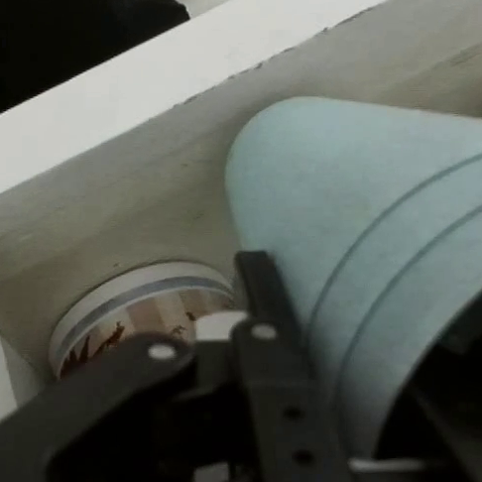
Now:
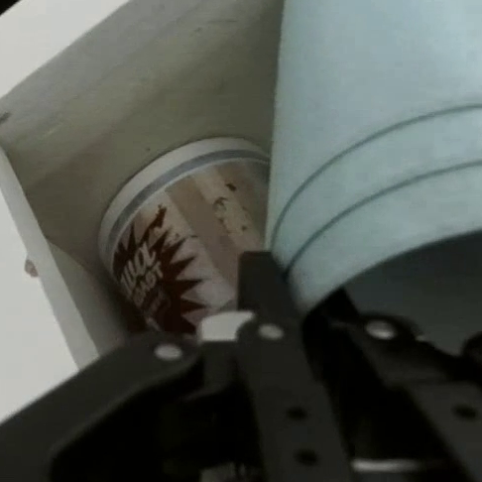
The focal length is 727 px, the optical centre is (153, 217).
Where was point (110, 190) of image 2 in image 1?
[71, 298]
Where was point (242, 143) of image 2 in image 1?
[207, 271]
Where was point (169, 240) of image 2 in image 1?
hidden
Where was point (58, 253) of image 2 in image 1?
[9, 351]
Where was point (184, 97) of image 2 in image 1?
[161, 222]
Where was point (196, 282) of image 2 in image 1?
hidden
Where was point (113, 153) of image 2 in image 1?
[82, 263]
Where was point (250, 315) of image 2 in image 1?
on the gripper
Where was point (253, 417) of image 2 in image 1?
on the gripper
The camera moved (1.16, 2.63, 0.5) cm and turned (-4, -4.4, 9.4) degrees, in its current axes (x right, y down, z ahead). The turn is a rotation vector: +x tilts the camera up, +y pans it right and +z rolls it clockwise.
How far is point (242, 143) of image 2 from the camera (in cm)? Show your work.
Match in image 1: (207, 271)
Lens distortion: small
With the camera's turn undone = (207, 271) rotated by (4, 4.4, -9.4) degrees = (267, 206)
Parallax in y = 206 − 143 = 63 px
Pixels from centre = 206 − 217 = -11 px
Depth = (focal length × move down − pixels from centre × move ahead) / parallax = (727 × 2.63 − (-11) × 0.5) / 63 = (1912.01 − (-5.5)) / 63 = 1917.51 / 63 = 30.4 cm
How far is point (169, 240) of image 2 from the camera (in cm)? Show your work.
Match in image 1: hidden, so can't triangulate
Estimated depth ≈ 28.4 cm
